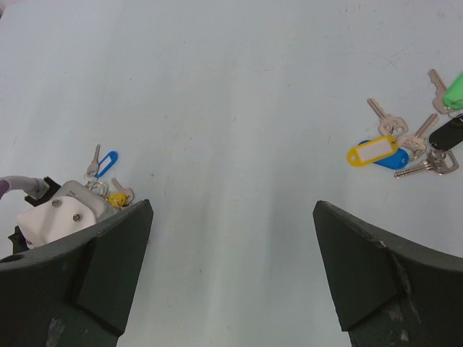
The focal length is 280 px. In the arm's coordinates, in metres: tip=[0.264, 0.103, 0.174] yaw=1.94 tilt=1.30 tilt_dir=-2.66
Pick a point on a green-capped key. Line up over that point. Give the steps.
Green-capped key: at (452, 99)
Spot straight below the gripper: (293, 246)
Offset right in the image ≈ 0.169 m
Offset up in the image ≈ 0.131 m
Image right, in the arm's axes = (cos(yaw), sin(yaw)) = (cos(1.94), sin(1.94)) = (-0.361, 0.933)
Image up, in the arm's axes = (-sin(yaw), cos(yaw)) = (-0.933, -0.361)
Move = offset right · image right + offset up · image up = 0.169 · (-0.361, 0.933) + 0.131 · (-0.933, -0.361) = (-0.183, 0.110) m
Target = tip + move = (0.264, 0.103) + (-0.183, 0.110) = (0.081, 0.213) m
Length of the move = √((-0.183)² + 0.110²) = 0.214 m
Lined up to begin with (within 0.02 m)? 0.214 ≥ 0.02, so no
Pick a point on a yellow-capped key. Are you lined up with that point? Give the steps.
Yellow-capped key: at (381, 147)
Spot straight below the gripper: (293, 246)
Offset right in the image ≈ 0.098 m
Offset up in the image ≈ 0.090 m
Image right, in the arm's axes = (cos(yaw), sin(yaw)) = (cos(1.94), sin(1.94)) = (-0.361, 0.933)
Image up, in the arm's axes = (-sin(yaw), cos(yaw)) = (-0.933, -0.361)
Move = offset right · image right + offset up · image up = 0.098 · (-0.361, 0.933) + 0.090 · (-0.933, -0.361) = (-0.119, 0.059) m
Target = tip + move = (0.264, 0.103) + (-0.119, 0.059) = (0.145, 0.162) m
Length of the move = √((-0.119)² + 0.059²) = 0.133 m
Lined up (within 0.02 m)? 0.133 ≥ 0.02, so no
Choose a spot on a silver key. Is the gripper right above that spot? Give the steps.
Silver key: at (393, 126)
Spot straight below the gripper: (293, 246)
Offset right in the image ≈ 0.114 m
Offset up in the image ≈ 0.114 m
Image right, in the arm's axes = (cos(yaw), sin(yaw)) = (cos(1.94), sin(1.94)) = (-0.361, 0.933)
Image up, in the arm's axes = (-sin(yaw), cos(yaw)) = (-0.933, -0.361)
Move = offset right · image right + offset up · image up = 0.114 · (-0.361, 0.933) + 0.114 · (-0.933, -0.361) = (-0.148, 0.065) m
Target = tip + move = (0.264, 0.103) + (-0.148, 0.065) = (0.116, 0.168) m
Length of the move = √((-0.148)² + 0.065²) = 0.162 m
Lined up (within 0.02 m)? 0.162 ≥ 0.02, so no
